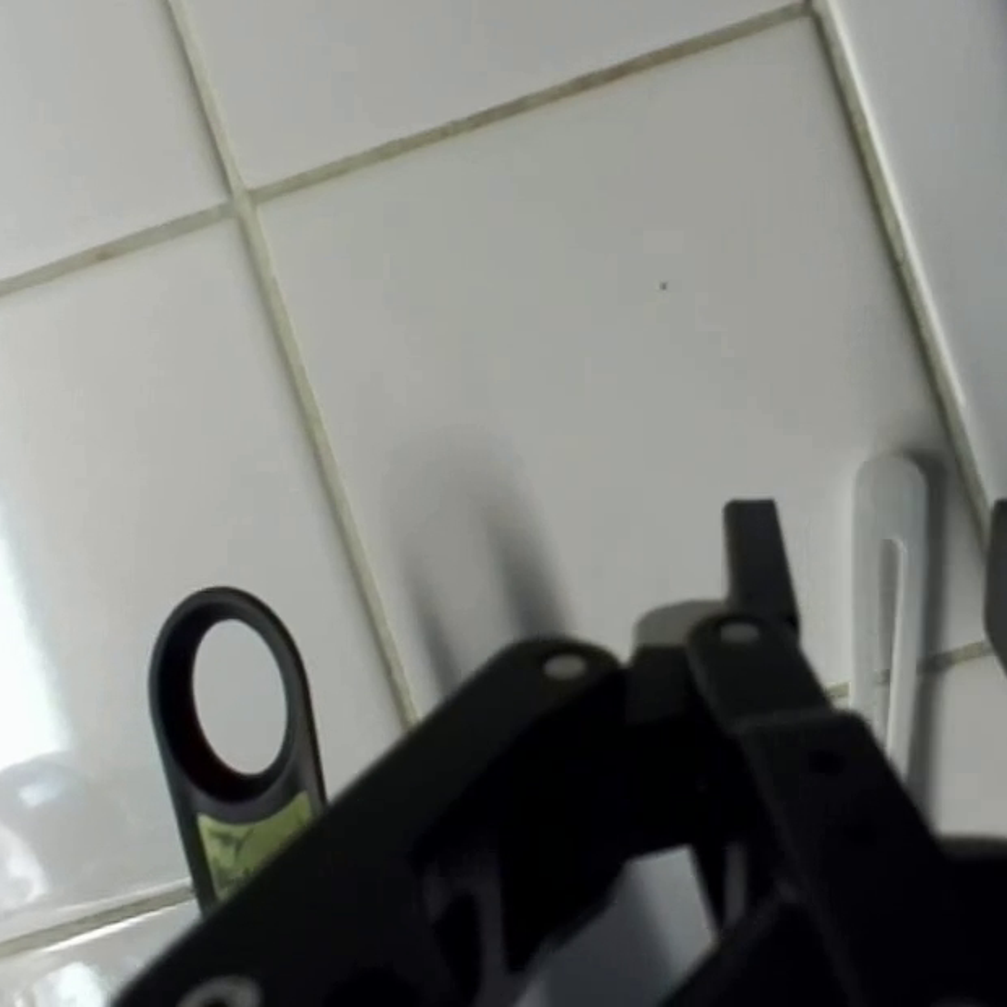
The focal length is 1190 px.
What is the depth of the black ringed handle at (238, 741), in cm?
17.4
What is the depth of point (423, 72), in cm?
20.5
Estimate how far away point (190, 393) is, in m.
0.209
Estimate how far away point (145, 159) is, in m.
0.209
